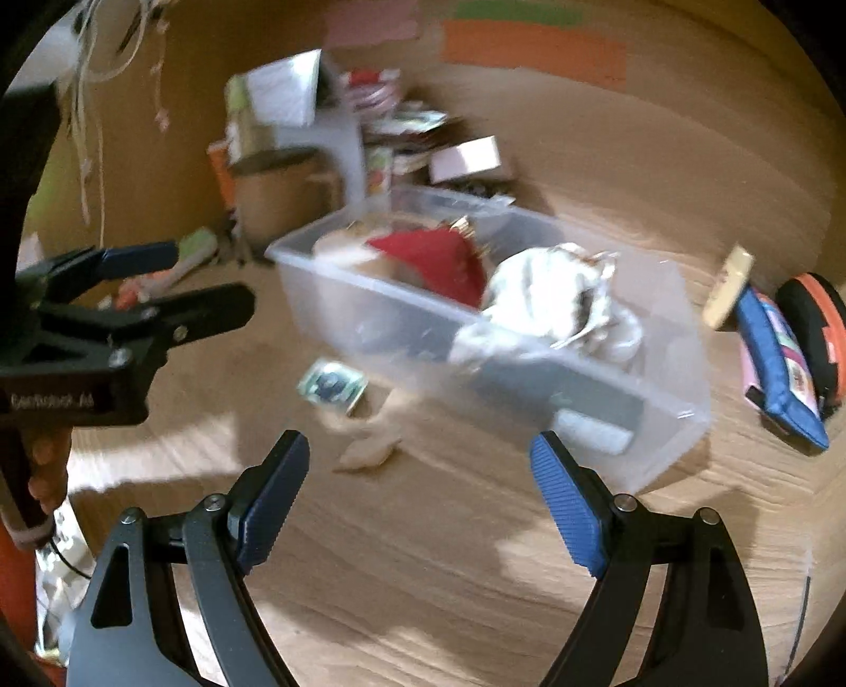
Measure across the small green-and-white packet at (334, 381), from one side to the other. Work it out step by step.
True span ≈ 3.0 cm
Opposite edges: (322, 407), (343, 363)
Span in pixels = √((343 - 322)² + (407 - 363)²) = 49 px
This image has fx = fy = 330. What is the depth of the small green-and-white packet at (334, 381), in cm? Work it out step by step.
Depth = focal length × true span / span in pixels = 330 × 3.0 / 49 = 20.2 cm
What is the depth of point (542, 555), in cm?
12.6
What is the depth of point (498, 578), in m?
0.119
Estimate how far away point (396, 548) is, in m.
0.131
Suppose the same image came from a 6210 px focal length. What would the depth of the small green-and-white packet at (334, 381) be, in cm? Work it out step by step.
Depth = focal length × true span / span in pixels = 6210 × 3.0 / 49 = 380.2 cm
